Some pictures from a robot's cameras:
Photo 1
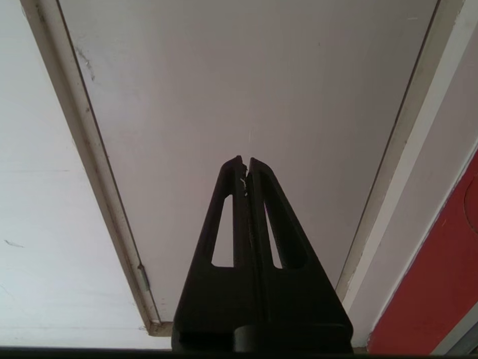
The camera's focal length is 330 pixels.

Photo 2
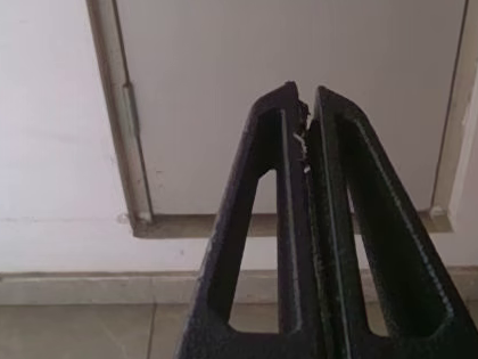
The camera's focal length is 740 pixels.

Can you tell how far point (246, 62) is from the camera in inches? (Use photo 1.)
About 19 inches from the camera.
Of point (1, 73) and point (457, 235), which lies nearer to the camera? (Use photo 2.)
It looks like point (1, 73) is nearer.
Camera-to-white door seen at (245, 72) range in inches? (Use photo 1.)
Close to 19 inches.
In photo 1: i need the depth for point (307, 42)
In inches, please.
It's 18 inches away.
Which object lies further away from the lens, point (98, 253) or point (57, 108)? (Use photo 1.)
Point (98, 253), by depth.
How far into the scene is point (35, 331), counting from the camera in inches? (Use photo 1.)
It's roughly 38 inches from the lens.
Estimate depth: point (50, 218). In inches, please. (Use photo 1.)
Roughly 25 inches from the viewpoint.
